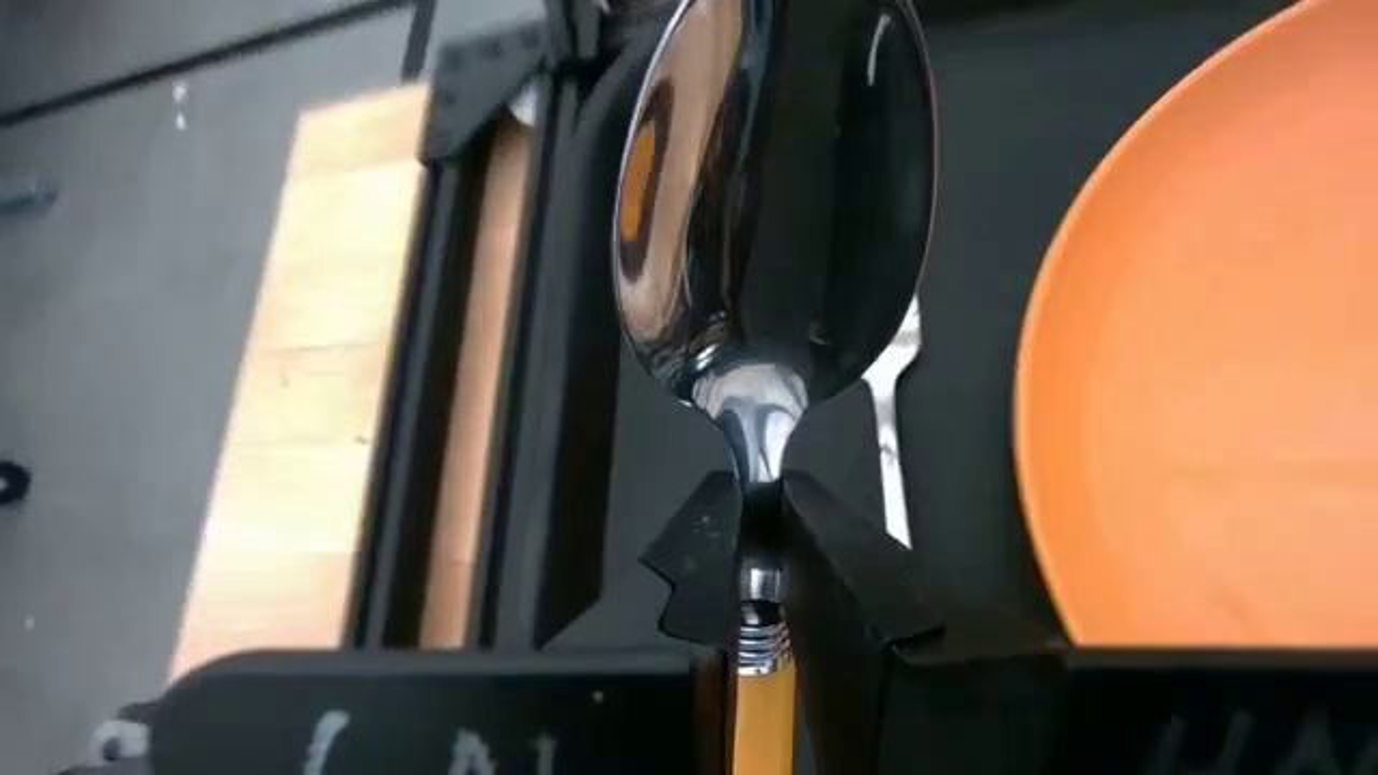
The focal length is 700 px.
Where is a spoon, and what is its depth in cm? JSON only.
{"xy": [771, 218], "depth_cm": 9.8}
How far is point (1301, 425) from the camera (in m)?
0.19
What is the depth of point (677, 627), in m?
0.06
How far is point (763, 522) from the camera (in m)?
0.10
